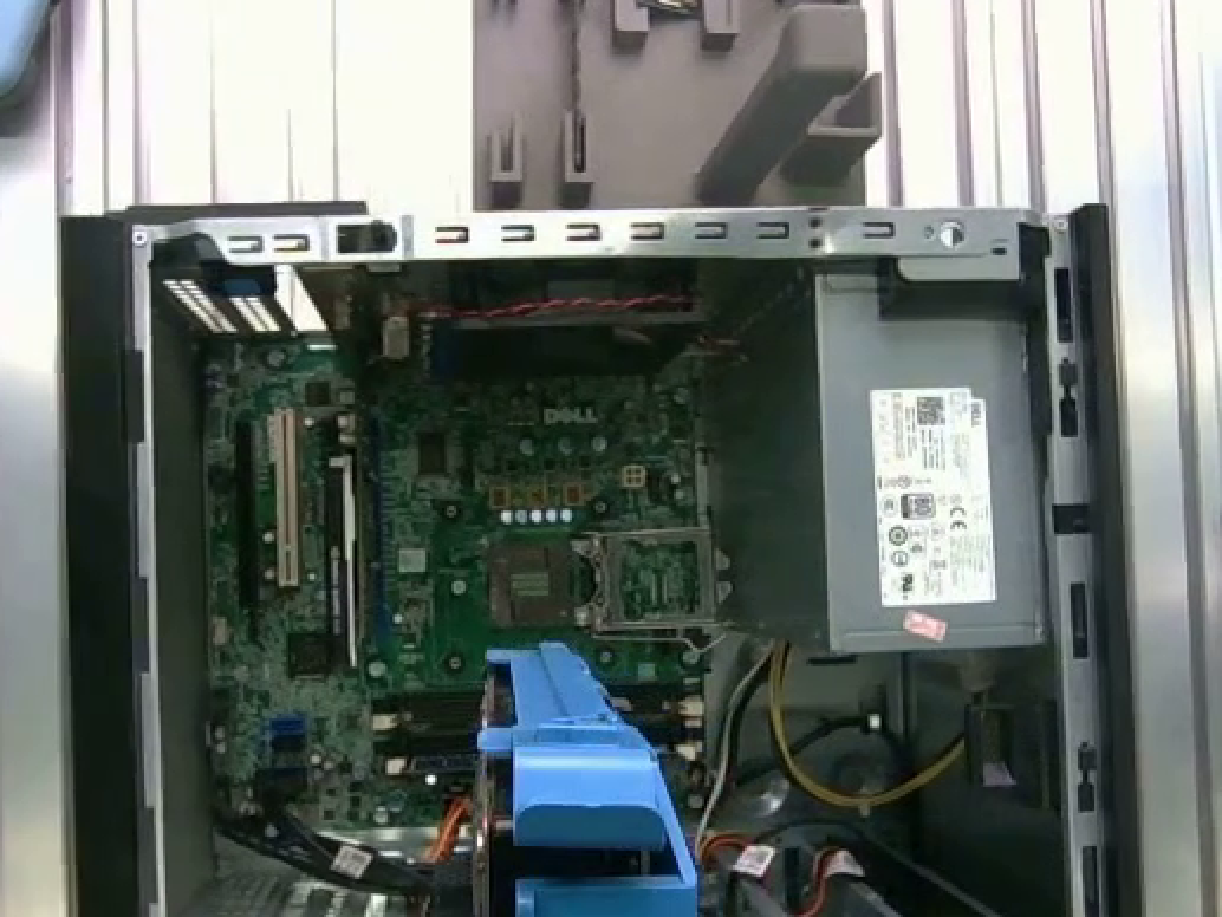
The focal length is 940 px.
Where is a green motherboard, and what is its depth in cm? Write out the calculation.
Pixel: (414, 518)
Opposite edges: (212, 581), (713, 568)
Apparent size = sqrt((713 - 212)**2 + (581 - 568)**2) = 501 px
Actual size ~ 24.4 cm
Depth = focal length * actual size / apparent size = 940 * 24.4 / 501 = 45.8 cm
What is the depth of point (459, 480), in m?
0.467
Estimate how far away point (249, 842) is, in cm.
40.8
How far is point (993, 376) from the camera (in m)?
0.337
